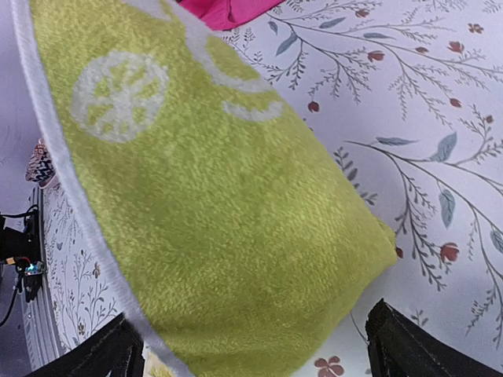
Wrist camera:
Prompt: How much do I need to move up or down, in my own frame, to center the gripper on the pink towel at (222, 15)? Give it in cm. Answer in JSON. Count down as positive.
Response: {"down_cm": -17.2}

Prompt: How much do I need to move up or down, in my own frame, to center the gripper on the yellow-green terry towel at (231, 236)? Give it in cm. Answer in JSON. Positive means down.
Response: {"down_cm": -3.8}

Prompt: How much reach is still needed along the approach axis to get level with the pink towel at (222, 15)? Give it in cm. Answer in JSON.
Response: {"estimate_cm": 35.2}

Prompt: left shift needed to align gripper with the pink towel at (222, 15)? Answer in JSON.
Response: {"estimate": true}

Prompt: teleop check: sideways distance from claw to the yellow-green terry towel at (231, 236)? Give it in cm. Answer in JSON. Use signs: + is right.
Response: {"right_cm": -0.8}

